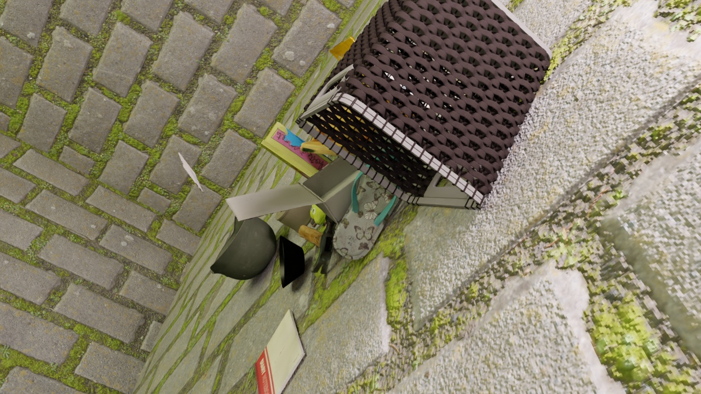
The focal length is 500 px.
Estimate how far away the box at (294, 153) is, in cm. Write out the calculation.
Edge pixels: (269, 132), (319, 170)
Real size across the line of sight ≈ 16.9 cm
Size in pixels = √((319 - 269)² + (170 - 132)²) = 63 px
Depth = focal length × real size / size in pixels = 500 × 16.9 / 63 = 134.1 cm
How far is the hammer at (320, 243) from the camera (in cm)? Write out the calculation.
Edge pixels: (327, 222), (326, 271)
Real size across the line of sight ≈ 11.6 cm
Size in pixels = √((327 - 326)² + (271 - 222)²) = 49 px
Depth = focal length × real size / size in pixels = 500 × 11.6 / 49 = 118.4 cm
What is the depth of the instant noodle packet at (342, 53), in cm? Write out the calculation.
Edge pixels: (325, 85), (430, 107)
Real size across the line of sight ≈ 23.0 cm
Size in pixels = √((430 - 325)² + (107 - 85)²) = 107 px
Depth = focal length × real size / size in pixels = 500 × 23.0 / 107 = 107.5 cm
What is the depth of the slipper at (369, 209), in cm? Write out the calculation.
Edge pixels: (379, 184), (339, 255)
Real size across the line of sight ≈ 14.7 cm
Size in pixels = √((379 - 339)² + (255 - 184)²) = 81 px
Depth = focal length × real size / size in pixels = 500 × 14.7 / 81 = 90.7 cm
